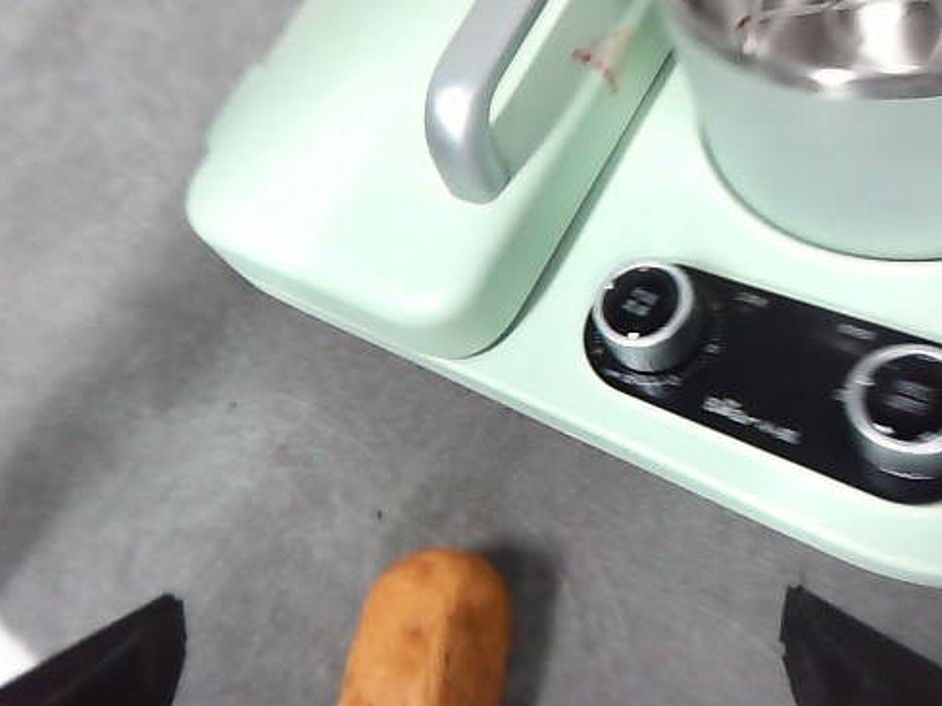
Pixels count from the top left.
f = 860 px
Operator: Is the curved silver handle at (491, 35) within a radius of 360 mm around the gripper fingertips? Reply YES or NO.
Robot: YES
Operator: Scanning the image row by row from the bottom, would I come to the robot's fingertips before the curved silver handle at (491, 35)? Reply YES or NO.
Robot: YES.
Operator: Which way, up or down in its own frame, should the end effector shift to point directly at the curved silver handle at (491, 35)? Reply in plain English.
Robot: It's up in the gripper's frame.
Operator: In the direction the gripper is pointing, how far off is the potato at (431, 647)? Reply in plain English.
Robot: Still 144 mm.
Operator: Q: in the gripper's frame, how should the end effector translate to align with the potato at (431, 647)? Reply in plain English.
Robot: 18 mm left and 110 mm down, roughly.
